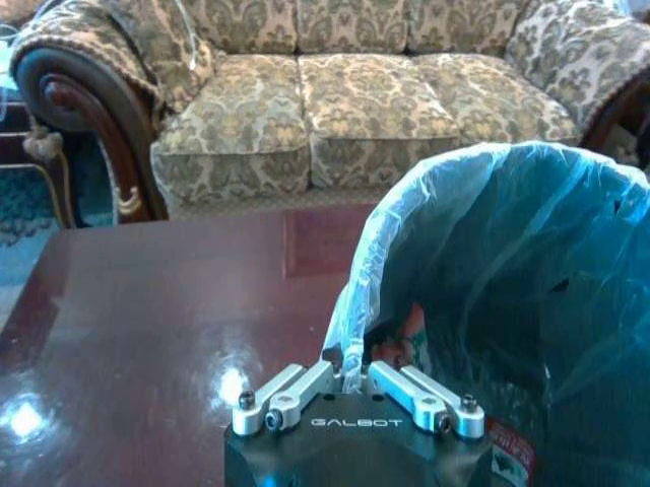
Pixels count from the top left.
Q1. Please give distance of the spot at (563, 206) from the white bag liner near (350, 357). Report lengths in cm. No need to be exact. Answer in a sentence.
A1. As the crow flies, the spot at (563, 206) to the white bag liner near (350, 357) is 18 centimeters.

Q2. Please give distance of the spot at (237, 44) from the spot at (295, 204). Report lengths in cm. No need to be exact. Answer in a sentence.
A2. As the crow flies, the spot at (237, 44) to the spot at (295, 204) is 67 centimeters.

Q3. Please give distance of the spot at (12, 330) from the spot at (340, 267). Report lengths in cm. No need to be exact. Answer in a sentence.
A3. As the crow flies, the spot at (12, 330) to the spot at (340, 267) is 59 centimeters.

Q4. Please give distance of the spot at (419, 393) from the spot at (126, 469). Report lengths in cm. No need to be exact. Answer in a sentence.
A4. As the crow flies, the spot at (419, 393) to the spot at (126, 469) is 48 centimeters.

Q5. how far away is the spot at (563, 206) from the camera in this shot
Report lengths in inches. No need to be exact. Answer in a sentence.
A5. Seen from the camera, the spot at (563, 206) lies at a depth of 9 inches.

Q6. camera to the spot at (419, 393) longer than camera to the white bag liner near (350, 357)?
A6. no

